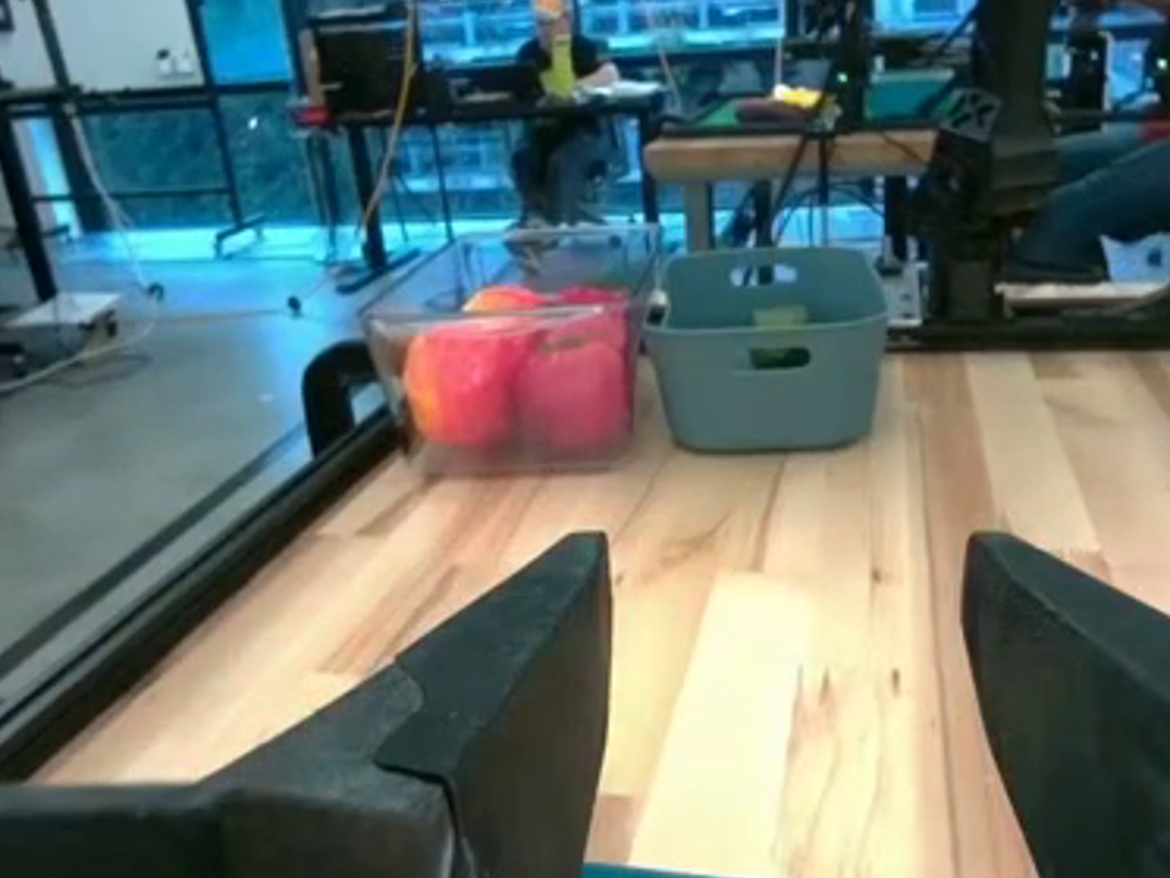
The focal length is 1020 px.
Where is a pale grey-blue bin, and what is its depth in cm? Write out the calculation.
Location: (741, 409)
Opposite edges: (650, 349), (882, 349)
Size in pixels = 882 − 650 = 232 px
Actual size ≈ 13.0 cm
Depth = focal length × actual size / size in pixels = 1020 × 13.0 / 232 = 57.2 cm
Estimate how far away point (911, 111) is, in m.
2.031
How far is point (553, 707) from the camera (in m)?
0.080
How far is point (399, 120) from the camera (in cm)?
386.7
